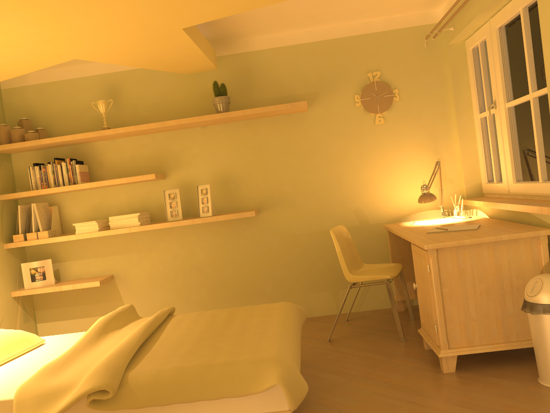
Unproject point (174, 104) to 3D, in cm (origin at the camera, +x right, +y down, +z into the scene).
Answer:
(-85, -87, 424)

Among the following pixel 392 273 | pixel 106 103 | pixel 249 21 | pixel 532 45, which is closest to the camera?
pixel 532 45

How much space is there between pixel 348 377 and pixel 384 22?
2.85 m

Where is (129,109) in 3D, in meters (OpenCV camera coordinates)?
(-1.25, -0.83, 4.26)

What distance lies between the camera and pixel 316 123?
419cm

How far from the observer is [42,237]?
4.07m

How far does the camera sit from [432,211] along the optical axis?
4164 millimetres

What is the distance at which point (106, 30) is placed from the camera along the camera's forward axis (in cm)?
285

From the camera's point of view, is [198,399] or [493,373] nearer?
[198,399]

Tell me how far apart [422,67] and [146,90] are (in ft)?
7.63

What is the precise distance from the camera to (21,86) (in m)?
4.30

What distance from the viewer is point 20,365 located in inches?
103

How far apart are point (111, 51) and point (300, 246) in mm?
2115

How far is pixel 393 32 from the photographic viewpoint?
4.12 m

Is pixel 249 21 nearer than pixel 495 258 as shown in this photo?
No

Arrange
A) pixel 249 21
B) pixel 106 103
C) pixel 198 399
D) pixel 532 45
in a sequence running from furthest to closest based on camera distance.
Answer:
1. pixel 106 103
2. pixel 249 21
3. pixel 532 45
4. pixel 198 399

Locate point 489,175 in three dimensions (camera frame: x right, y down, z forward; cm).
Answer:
(169, -24, 395)

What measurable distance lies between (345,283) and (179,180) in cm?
167

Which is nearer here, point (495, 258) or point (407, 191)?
point (495, 258)

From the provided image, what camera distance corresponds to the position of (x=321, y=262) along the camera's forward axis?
4232 millimetres

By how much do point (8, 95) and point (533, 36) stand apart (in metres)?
4.08

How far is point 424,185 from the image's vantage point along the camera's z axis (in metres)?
3.70

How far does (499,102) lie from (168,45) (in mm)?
2311
